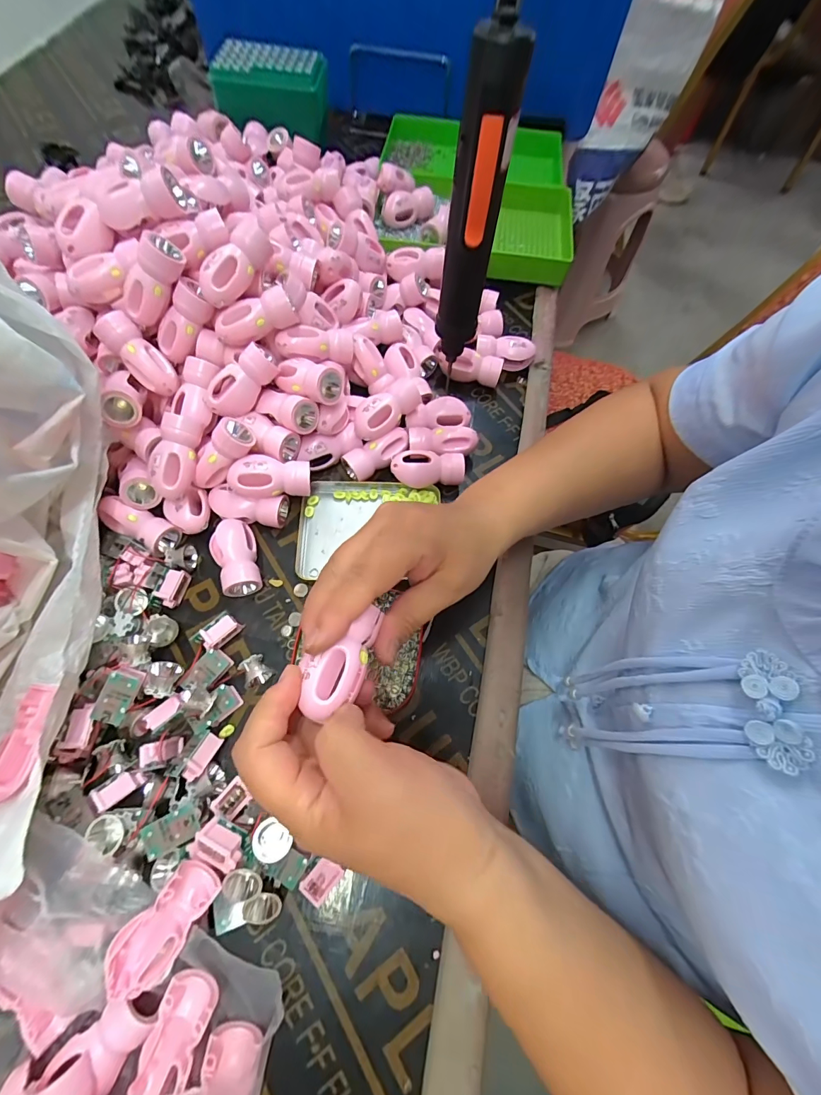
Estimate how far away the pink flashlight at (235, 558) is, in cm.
34.4
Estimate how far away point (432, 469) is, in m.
0.371
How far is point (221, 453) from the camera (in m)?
0.329
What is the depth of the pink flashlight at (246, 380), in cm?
34.4
